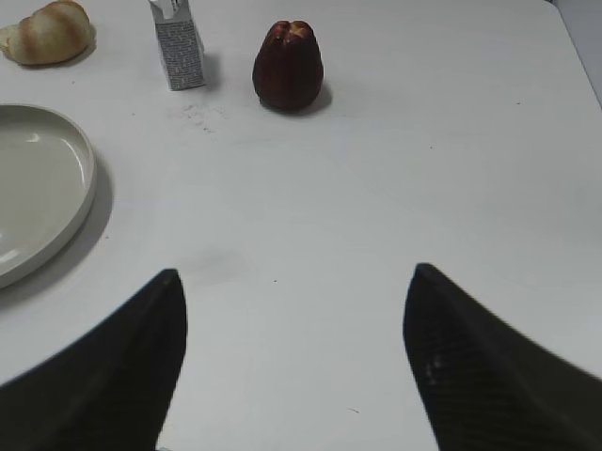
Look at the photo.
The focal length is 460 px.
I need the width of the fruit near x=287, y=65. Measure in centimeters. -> 7.4 centimeters.
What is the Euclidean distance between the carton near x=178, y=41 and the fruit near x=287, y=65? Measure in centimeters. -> 12.3 centimeters.
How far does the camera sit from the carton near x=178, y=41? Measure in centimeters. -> 49.3 centimeters.
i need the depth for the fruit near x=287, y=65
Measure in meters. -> 0.470 meters.
